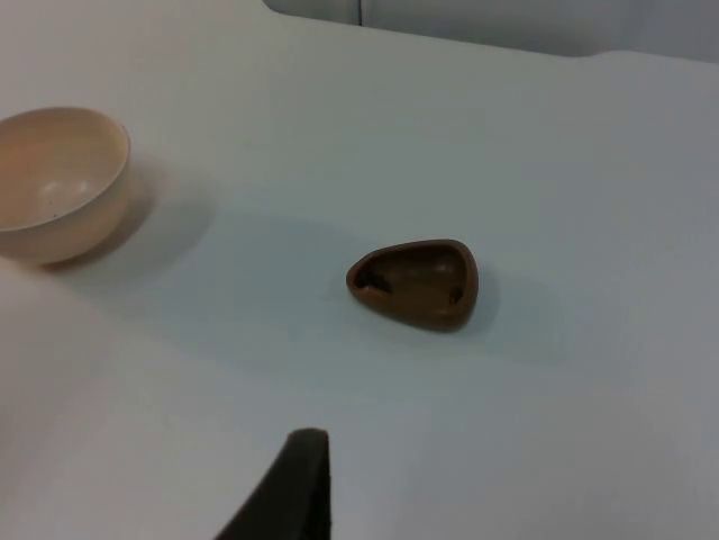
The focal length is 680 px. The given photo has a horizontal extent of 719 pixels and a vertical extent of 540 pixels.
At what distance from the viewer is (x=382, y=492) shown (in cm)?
40.4

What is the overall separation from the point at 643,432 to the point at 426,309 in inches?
6.04

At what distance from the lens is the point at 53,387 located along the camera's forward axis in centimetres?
46.7

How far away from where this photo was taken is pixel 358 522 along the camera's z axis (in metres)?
0.392

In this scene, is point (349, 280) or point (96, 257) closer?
point (349, 280)

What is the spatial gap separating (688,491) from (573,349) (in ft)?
0.362

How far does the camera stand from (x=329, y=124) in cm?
64.7

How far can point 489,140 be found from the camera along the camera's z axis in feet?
2.028

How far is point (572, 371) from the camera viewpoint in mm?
451

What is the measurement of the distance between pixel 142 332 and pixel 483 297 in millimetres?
247

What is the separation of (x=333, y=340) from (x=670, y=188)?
1.007 feet

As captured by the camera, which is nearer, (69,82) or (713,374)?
(713,374)

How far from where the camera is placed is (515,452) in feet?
1.363

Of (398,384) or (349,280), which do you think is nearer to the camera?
(398,384)

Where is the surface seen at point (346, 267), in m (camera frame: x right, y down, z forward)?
(-0.009, -0.017, 0.524)

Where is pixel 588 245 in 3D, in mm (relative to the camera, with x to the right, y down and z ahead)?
(175, -33, 525)

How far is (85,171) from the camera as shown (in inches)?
23.34

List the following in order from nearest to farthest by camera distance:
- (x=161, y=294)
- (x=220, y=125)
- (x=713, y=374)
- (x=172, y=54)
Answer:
(x=713, y=374) < (x=161, y=294) < (x=220, y=125) < (x=172, y=54)

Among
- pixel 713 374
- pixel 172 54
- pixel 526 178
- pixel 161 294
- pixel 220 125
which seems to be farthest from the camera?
pixel 172 54

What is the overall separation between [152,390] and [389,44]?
18.20 inches

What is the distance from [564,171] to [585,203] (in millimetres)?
42

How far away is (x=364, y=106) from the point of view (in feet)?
2.176

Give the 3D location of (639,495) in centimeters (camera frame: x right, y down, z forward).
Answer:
(16.0, 11.7, 39.4)
